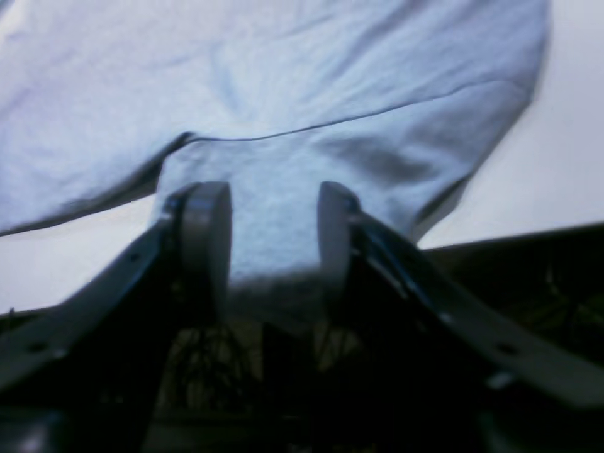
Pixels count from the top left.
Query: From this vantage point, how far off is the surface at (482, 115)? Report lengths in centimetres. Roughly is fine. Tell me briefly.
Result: The camera sees the surface at (482, 115) at a depth of 21 cm.
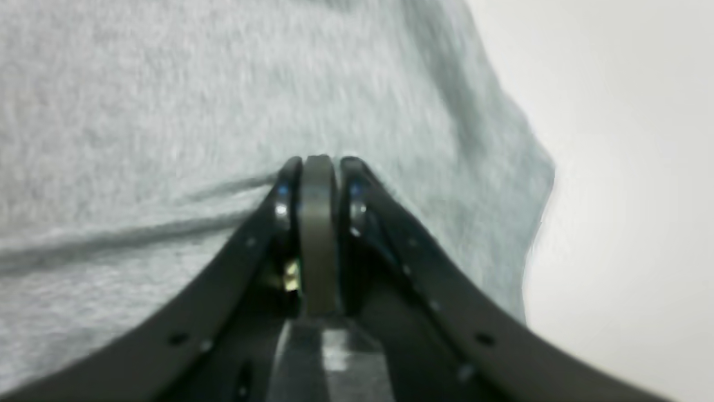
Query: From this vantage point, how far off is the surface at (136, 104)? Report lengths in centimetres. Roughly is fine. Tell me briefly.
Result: The camera sees the surface at (136, 104) at a depth of 18 cm.
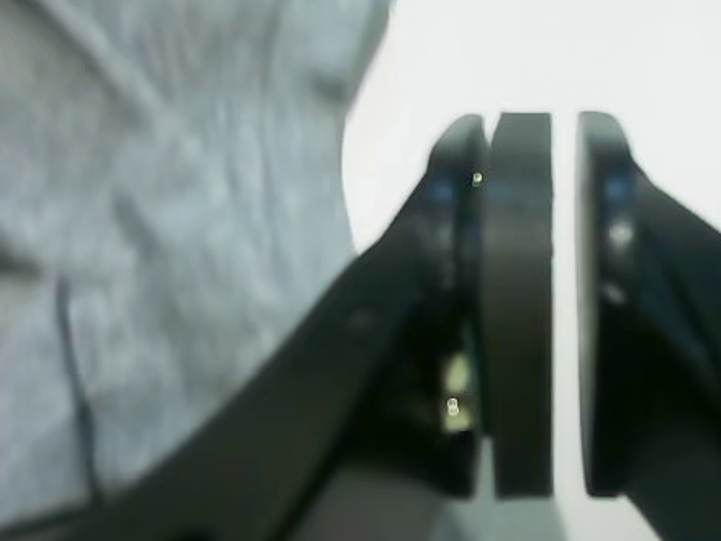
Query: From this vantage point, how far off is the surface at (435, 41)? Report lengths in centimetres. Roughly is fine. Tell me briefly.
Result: The camera sees the surface at (435, 41) at a depth of 22 cm.
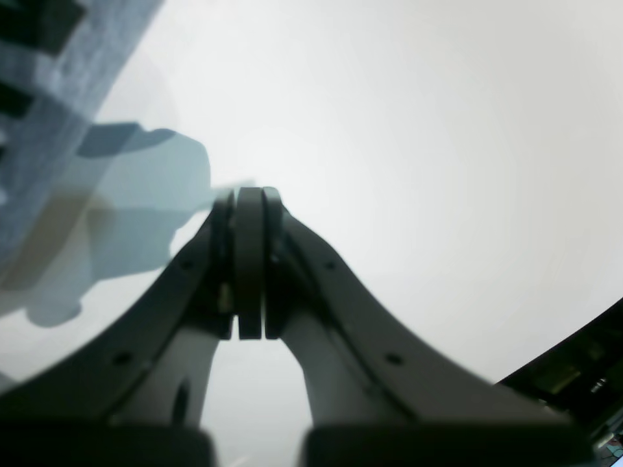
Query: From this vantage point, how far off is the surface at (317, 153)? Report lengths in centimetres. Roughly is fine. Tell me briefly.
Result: The camera sees the surface at (317, 153) at a depth of 15 cm.
